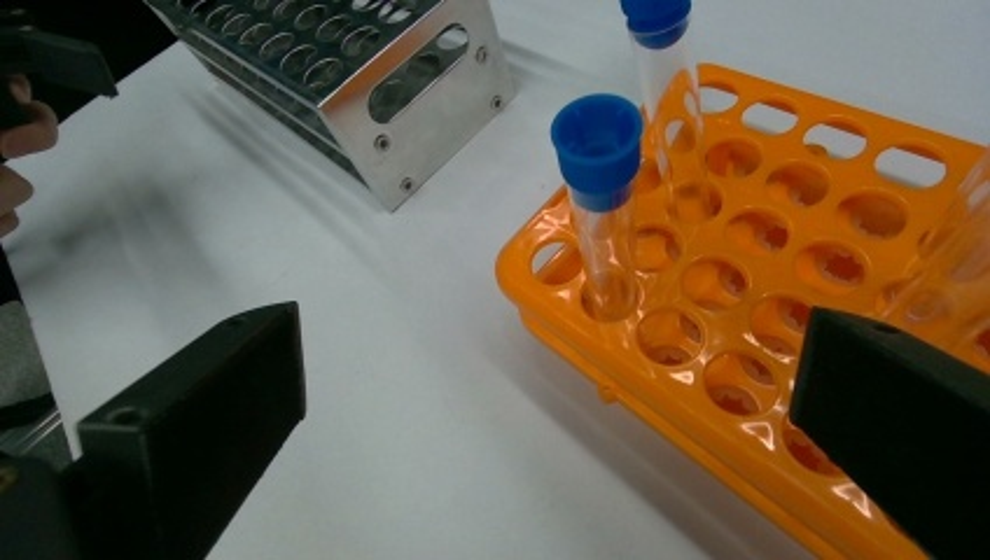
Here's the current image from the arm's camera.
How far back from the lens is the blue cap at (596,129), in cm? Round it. 9 cm.
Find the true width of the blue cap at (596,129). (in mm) 14 mm.
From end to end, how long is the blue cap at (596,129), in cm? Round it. 2 cm.
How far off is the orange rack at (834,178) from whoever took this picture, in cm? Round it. 16 cm.
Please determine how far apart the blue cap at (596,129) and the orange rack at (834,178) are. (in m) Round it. 0.11 m.
